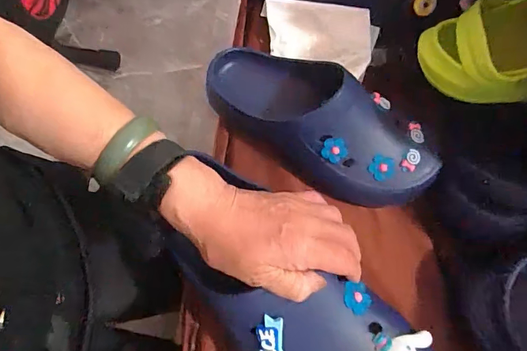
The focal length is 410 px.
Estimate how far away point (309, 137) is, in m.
0.377
